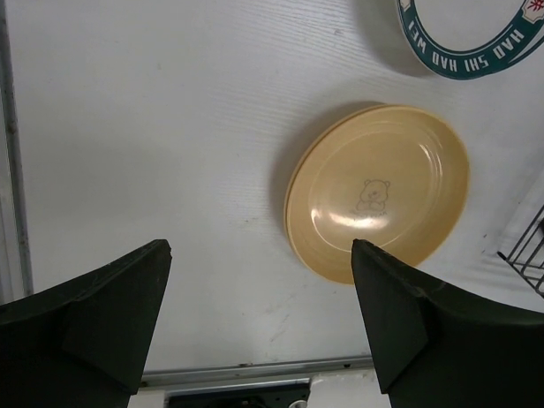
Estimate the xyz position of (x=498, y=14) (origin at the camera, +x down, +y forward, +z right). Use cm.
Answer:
(-17.6, 32.0, 21.0)

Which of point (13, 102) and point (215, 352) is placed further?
point (215, 352)

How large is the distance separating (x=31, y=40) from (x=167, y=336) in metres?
0.310

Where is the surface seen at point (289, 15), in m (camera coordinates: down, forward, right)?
(-0.153, 0.282, 0.014)

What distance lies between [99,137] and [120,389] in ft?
0.769

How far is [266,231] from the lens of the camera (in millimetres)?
366

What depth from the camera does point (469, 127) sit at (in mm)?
376

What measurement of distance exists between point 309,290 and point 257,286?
0.067 m

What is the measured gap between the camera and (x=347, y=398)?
532 millimetres

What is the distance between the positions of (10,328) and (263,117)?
274 mm

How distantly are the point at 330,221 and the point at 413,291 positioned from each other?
29.0cm

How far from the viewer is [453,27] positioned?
31.5 cm

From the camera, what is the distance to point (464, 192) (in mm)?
376

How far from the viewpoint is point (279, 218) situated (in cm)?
36.4

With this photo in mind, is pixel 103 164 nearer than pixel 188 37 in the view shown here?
No

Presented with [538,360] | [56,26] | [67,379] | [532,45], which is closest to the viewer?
[538,360]

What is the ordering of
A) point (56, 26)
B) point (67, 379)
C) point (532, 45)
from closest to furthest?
1. point (67, 379)
2. point (56, 26)
3. point (532, 45)

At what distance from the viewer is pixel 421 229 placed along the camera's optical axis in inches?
15.95

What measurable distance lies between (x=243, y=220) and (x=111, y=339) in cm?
25.8

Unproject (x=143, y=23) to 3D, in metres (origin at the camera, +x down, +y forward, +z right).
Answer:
(-0.135, 0.258, -0.096)

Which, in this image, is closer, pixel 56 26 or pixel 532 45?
pixel 56 26

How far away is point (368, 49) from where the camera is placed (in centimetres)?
31.0

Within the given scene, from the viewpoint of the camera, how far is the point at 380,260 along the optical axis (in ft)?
0.374
